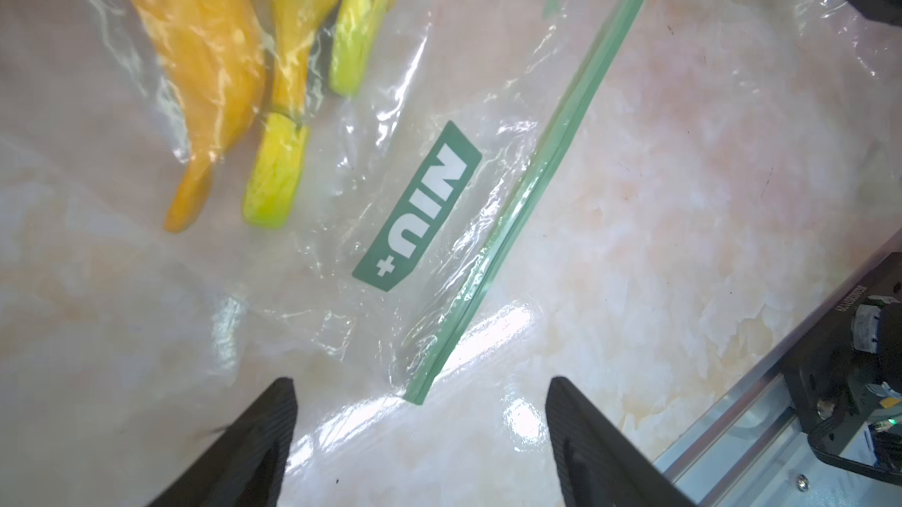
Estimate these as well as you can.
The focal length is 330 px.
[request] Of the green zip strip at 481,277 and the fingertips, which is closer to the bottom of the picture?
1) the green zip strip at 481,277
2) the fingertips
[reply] 2) the fingertips
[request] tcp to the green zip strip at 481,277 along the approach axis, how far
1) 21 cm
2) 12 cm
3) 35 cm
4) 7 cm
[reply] 4) 7 cm
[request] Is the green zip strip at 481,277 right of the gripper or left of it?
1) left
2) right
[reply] 2) right
